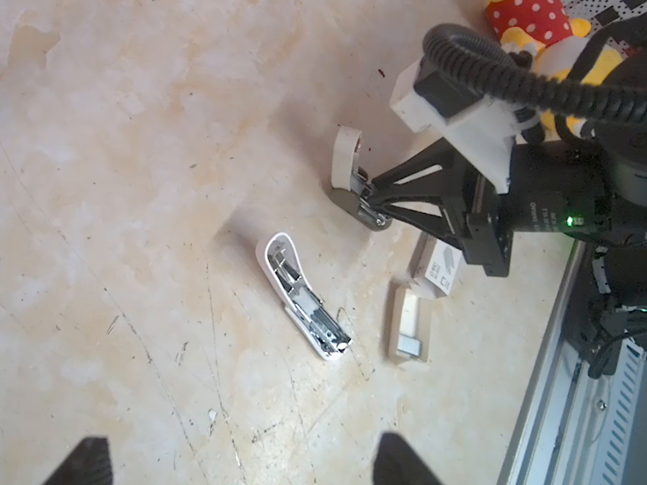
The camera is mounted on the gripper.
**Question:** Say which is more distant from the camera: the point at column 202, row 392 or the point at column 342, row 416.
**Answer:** The point at column 342, row 416

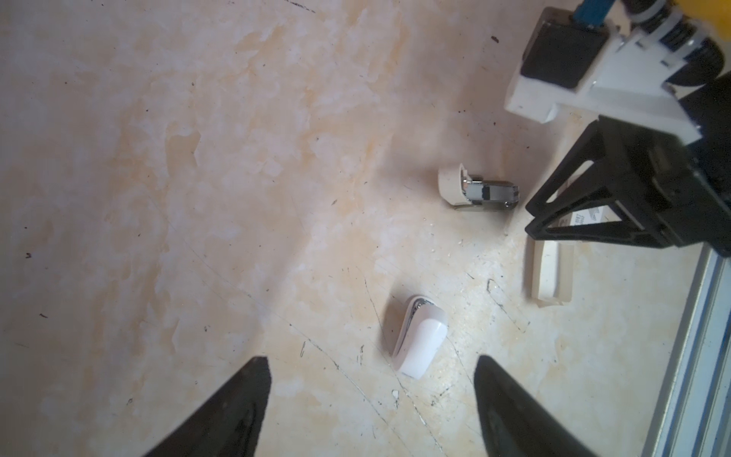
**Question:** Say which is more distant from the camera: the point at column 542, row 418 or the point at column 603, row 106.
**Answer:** The point at column 603, row 106

